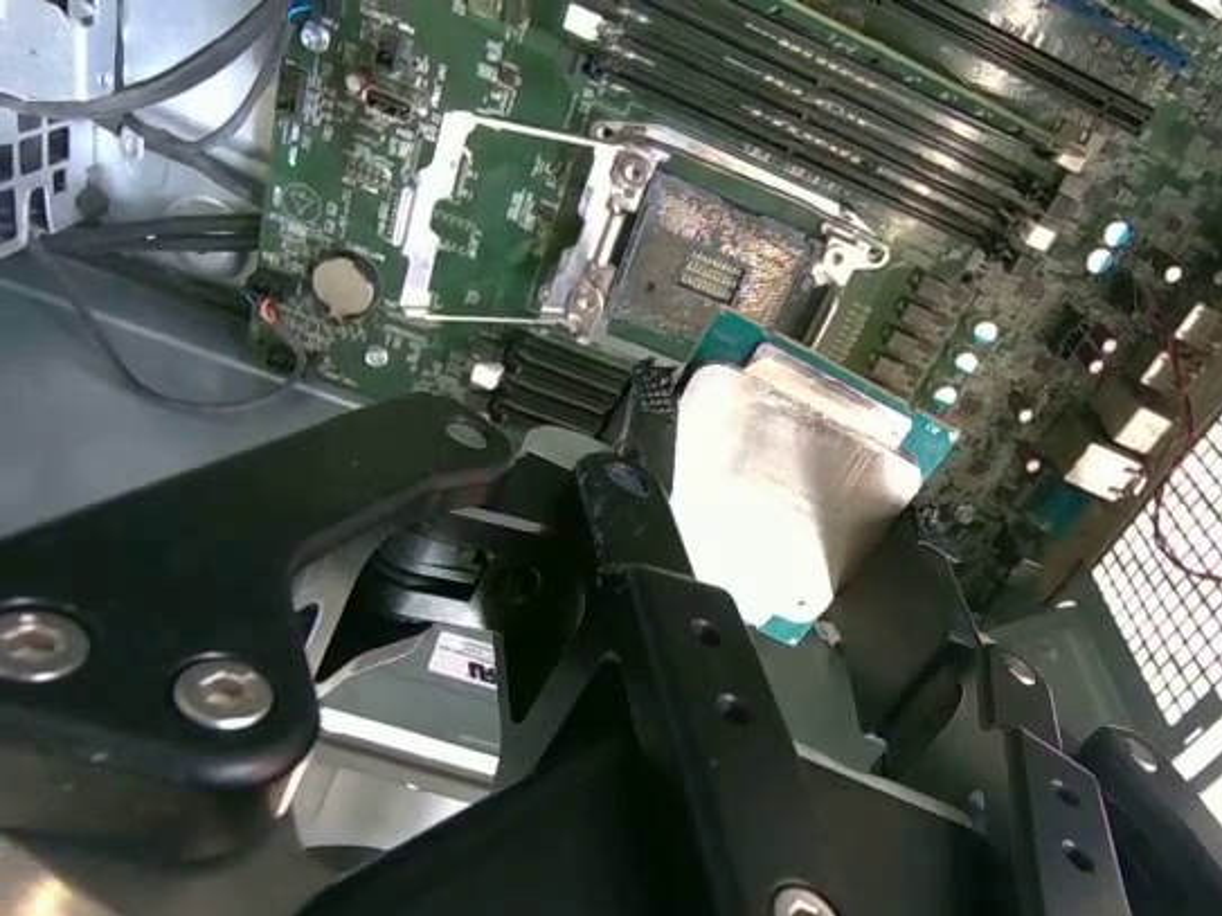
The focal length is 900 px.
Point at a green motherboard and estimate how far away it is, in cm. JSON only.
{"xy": [968, 196], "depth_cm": 28.0}
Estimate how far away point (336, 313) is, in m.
0.30
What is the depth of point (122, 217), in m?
0.31
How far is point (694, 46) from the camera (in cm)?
25.6
